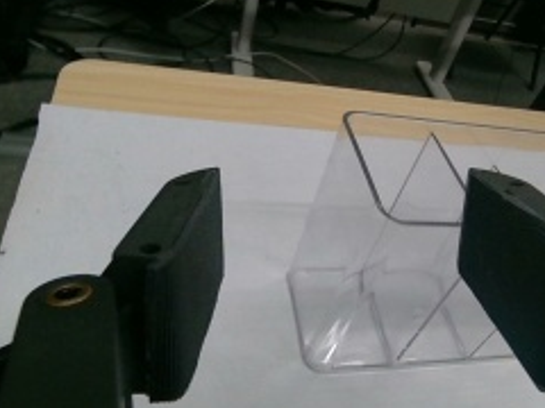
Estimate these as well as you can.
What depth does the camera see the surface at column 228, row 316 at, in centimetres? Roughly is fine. 24 centimetres
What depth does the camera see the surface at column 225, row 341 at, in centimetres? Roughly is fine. 23 centimetres
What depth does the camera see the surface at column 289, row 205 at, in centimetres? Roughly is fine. 30 centimetres
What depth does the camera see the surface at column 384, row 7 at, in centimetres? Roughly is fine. 162 centimetres
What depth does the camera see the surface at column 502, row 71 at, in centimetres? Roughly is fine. 210 centimetres
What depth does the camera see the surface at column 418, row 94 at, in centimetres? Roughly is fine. 181 centimetres
